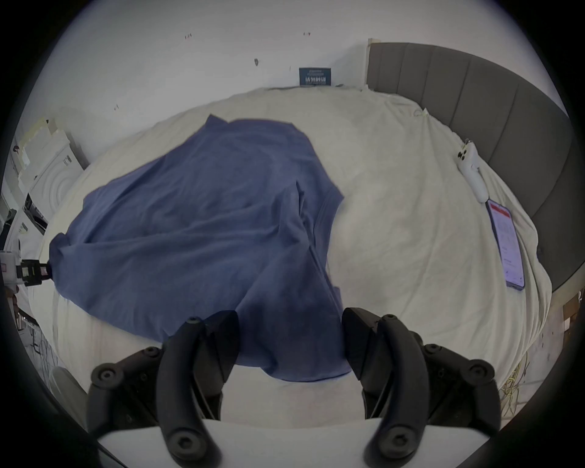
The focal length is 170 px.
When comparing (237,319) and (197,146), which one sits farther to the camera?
(197,146)

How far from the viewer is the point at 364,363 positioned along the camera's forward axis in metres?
0.093

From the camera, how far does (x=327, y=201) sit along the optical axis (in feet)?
0.601

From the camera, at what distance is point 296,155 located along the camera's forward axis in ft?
0.749

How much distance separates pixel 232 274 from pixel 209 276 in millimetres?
31

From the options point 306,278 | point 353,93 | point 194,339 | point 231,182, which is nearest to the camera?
point 194,339

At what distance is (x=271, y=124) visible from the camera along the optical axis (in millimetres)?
271

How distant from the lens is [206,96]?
686 millimetres

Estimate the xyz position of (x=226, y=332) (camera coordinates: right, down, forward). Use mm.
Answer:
(-49, 73, 109)

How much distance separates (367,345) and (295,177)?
0.609 ft

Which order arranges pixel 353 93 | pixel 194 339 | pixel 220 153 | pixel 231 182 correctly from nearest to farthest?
pixel 194 339 → pixel 231 182 → pixel 220 153 → pixel 353 93

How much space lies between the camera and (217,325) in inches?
3.89

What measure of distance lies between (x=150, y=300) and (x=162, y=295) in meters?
0.023

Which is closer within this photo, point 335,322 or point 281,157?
point 335,322

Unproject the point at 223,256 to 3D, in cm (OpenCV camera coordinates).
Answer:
(-8.6, 2.7, 20.1)

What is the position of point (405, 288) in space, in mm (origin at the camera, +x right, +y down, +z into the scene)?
(102, 49, 130)

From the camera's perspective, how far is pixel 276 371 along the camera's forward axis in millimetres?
122

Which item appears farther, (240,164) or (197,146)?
(197,146)

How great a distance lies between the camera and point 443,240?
0.493ft

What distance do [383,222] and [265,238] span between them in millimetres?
139

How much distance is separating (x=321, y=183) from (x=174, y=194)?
0.671 ft

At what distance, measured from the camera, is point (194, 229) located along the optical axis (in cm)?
22.0

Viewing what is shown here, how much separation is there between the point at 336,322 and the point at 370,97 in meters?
0.651
